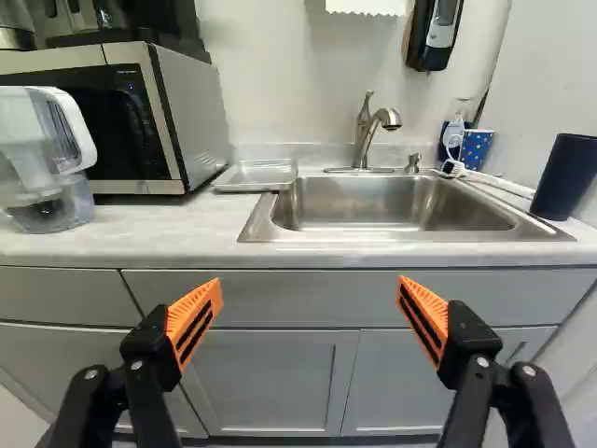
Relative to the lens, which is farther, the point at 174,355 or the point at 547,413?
the point at 174,355

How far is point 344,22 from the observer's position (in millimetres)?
694

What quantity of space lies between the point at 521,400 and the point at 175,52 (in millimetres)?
713

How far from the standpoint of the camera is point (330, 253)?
15.02 inches

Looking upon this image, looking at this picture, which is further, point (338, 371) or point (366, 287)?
point (338, 371)

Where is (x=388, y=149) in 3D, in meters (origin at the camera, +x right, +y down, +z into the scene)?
(0.313, -0.319, 0.860)

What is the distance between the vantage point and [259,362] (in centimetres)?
51.7

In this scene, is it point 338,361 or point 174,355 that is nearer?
point 174,355

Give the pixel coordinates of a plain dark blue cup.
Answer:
(565, 176)

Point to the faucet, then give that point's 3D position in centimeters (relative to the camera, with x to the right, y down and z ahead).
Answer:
(368,131), at (19.3, -31.9, 70.1)

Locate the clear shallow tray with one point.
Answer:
(257, 176)

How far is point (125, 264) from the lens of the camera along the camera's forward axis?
0.387m

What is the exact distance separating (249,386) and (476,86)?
1.196 meters

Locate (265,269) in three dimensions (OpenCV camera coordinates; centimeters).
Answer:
(-7.4, 6.5, 39.2)

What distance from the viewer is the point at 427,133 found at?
0.854 metres

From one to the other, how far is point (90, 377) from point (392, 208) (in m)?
0.840

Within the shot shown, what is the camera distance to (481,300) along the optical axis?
42.9cm

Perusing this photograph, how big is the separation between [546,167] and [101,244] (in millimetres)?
897

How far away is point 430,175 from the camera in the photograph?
2.528 feet

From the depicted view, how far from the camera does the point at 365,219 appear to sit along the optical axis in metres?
0.831

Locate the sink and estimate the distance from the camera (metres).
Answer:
(363, 201), 0.810 metres
